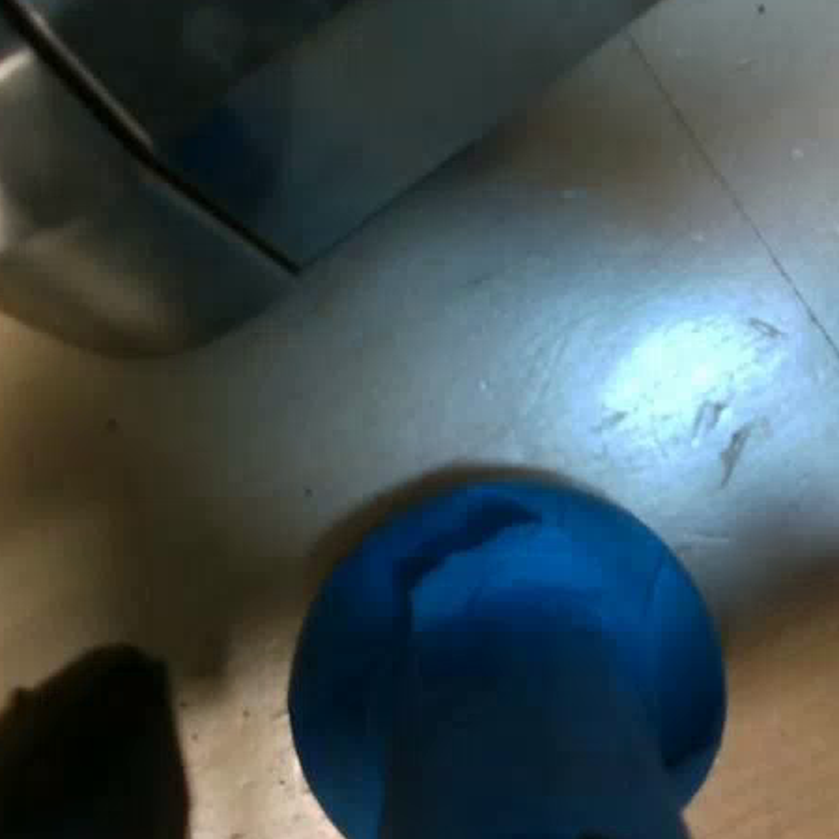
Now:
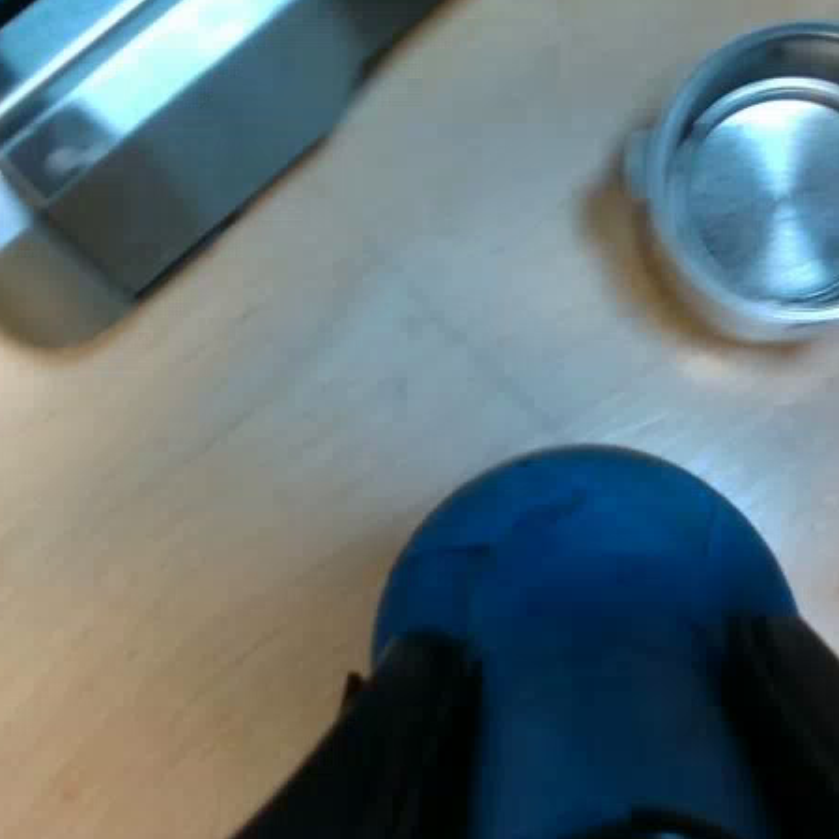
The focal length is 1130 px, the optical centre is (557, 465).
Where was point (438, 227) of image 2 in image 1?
[814, 122]
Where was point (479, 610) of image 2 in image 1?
moved
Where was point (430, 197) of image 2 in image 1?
[809, 58]
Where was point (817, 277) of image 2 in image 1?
out of view
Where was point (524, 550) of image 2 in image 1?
moved
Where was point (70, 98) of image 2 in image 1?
out of view
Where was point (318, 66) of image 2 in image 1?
out of view
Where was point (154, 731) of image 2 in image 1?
out of view
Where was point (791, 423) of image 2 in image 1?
out of view
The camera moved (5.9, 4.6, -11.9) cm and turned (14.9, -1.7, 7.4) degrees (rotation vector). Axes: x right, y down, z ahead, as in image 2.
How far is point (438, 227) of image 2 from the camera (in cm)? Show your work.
In image 1: (814, 122)
Lens distortion: small
Corrected for the turn = (814, 122) rotated by (-14.9, 1.7, -7.4) degrees = (811, 393)
Shift in x = 811 - 438 = 373 px
Pixels from centre = 811 - 557 = 254 px
Depth = (focal length × move right - pixels from centre × move ahead) / shift = (1130 × 5.9 - 254 × (-11.9)) / 373 = (6667 - (-3022.6)) / 373 = 9689.6 / 373 = 26.0 cm
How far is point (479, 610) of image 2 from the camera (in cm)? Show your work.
In image 1: it moved, so can't triangulate
Estimated depth ≈ 12.1 cm
